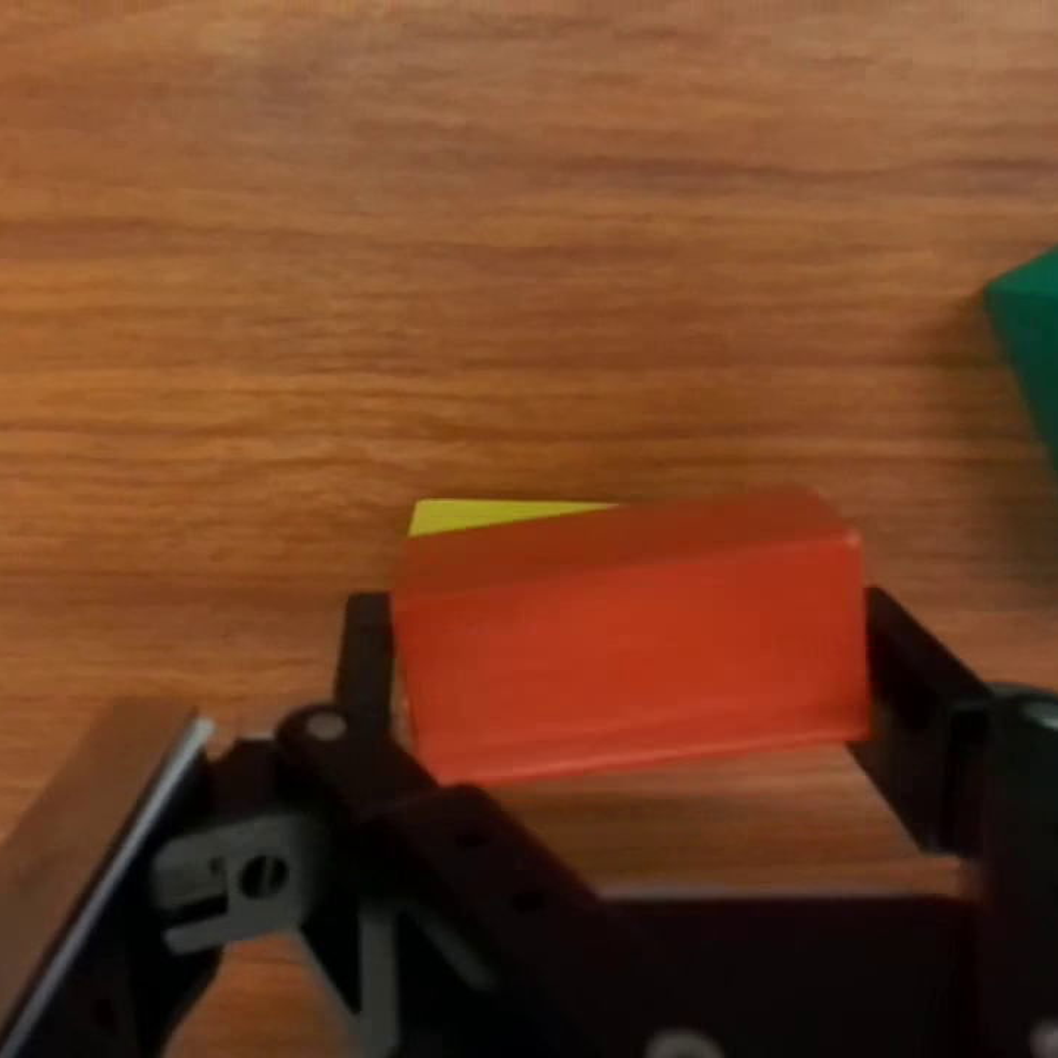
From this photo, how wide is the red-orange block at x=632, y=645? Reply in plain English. The real width of the red-orange block at x=632, y=645 is roughly 3.8 centimetres.
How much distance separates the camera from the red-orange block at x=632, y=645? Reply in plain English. Seen from the camera, the red-orange block at x=632, y=645 lies at a depth of 14.0 centimetres.
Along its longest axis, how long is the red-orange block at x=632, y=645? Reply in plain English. The span of the red-orange block at x=632, y=645 along its longest direction is 6.2 centimetres.
